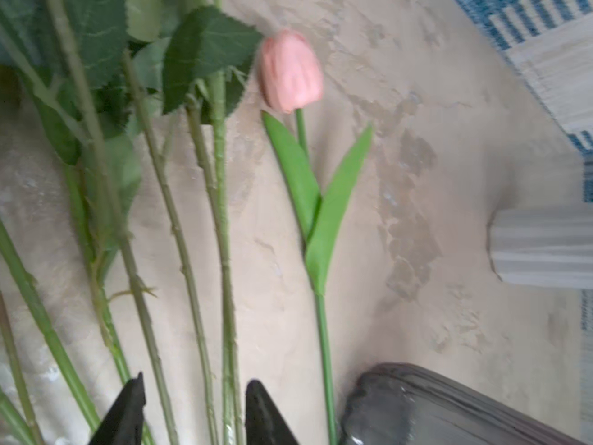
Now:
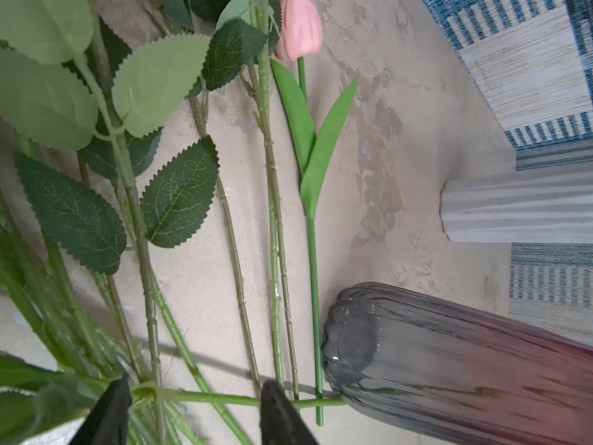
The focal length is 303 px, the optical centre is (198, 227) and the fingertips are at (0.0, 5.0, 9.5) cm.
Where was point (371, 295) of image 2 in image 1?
[397, 386]
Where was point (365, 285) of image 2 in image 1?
[391, 370]
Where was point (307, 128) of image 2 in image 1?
[310, 190]
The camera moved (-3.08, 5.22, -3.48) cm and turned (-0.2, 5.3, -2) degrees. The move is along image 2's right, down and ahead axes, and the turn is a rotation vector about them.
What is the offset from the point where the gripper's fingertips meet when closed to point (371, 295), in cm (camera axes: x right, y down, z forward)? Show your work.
Same point in image 1: (397, 386)
Lens distortion: small
Corrected for the turn = (397, 386) rotated by (0.2, -5.3, 2) degrees = (354, 382)
Disparity in y = 382 - 295 = 87 px
Pixels from centre = 382 - 227 = 155 px
Depth = (focal length · move down - pixels from centre · move ahead) / disparity = (303 · 5.22 - 155 · (-3.48)) / 87 = (1581.66 - (-539.4)) / 87 = 2121.06 / 87 = 24.4 cm
Right of the camera ≈ 13.9 cm
Down from the camera ≈ 5.1 cm
From the fingertips = (right, down, depth) - fingertips = (13.9, 5.1, 24.4) - (0.0, 5.0, 9.5) = (13.9, 0.1, 14.9) cm
Would closing now pinch that exact spot? no
